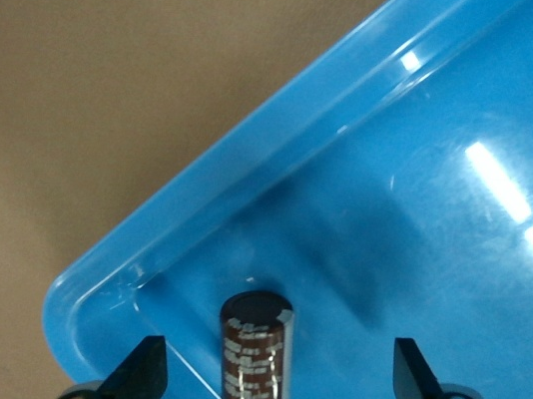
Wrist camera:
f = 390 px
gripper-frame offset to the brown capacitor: Left by 0.8 cm, then up by 1.0 cm, then back by 1.7 cm.
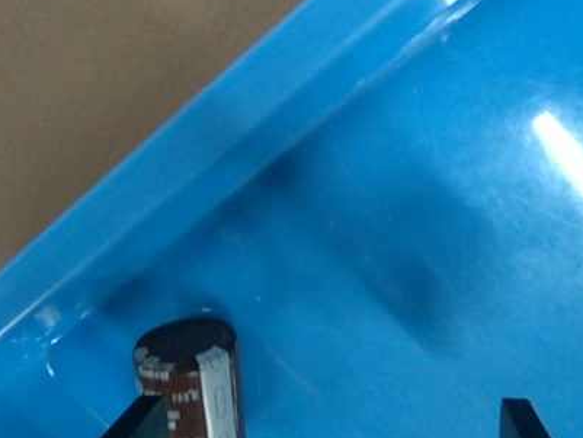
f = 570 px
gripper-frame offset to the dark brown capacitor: Left by 3.9 cm, then up by 1.0 cm, then back by 0.7 cm.
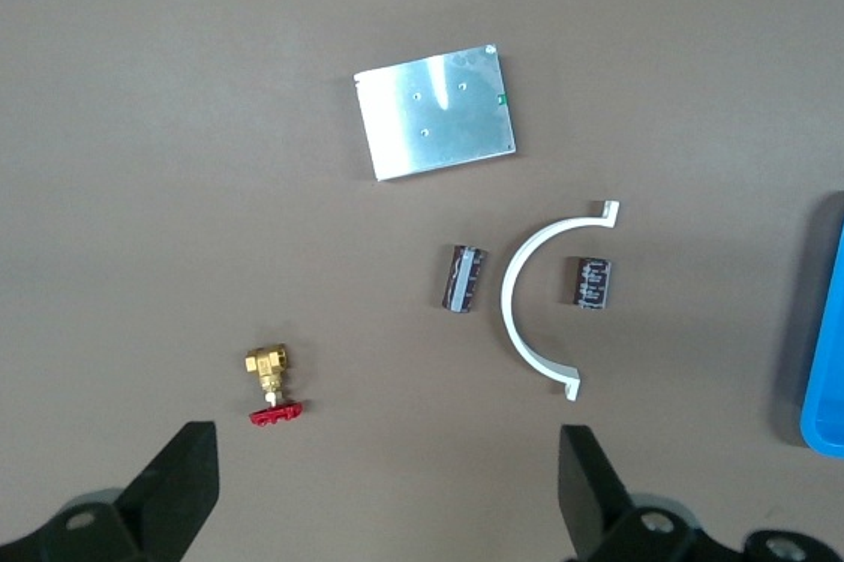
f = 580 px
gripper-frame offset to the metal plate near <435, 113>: Right by 2.0 cm, then up by 14.2 cm, then forward by 37.9 cm.
